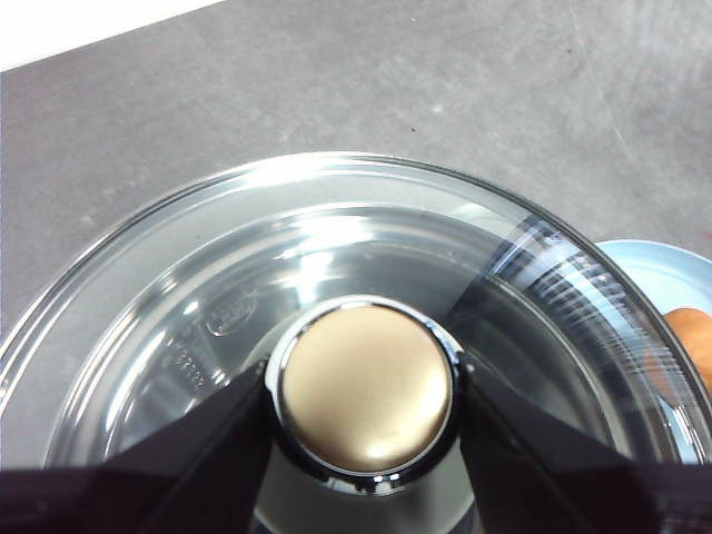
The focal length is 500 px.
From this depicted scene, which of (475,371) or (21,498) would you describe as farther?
(475,371)

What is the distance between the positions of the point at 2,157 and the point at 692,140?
0.65 metres

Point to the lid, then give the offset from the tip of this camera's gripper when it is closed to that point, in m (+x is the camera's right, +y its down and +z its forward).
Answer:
[333, 334], offset (-0.006, -0.013, -0.026)

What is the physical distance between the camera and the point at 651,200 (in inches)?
18.04

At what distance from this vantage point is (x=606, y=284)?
0.17 metres

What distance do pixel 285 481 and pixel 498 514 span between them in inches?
1.88

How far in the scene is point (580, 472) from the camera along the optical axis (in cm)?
6.9

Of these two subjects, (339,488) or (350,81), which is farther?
(350,81)

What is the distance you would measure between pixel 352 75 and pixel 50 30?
12.19 inches

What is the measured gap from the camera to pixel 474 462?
0.354ft

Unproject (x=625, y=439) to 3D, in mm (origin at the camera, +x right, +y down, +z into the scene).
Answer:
(80, 53, 155)

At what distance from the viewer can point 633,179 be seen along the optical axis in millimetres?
471

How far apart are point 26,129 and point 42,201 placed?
9.7 centimetres

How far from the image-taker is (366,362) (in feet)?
0.34

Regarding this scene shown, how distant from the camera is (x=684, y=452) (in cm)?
14.8

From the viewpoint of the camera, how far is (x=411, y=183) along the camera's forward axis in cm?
19.2

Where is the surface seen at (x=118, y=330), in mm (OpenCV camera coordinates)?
(-82, 21, 169)

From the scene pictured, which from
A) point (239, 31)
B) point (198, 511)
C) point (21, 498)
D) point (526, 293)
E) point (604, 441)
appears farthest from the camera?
point (239, 31)
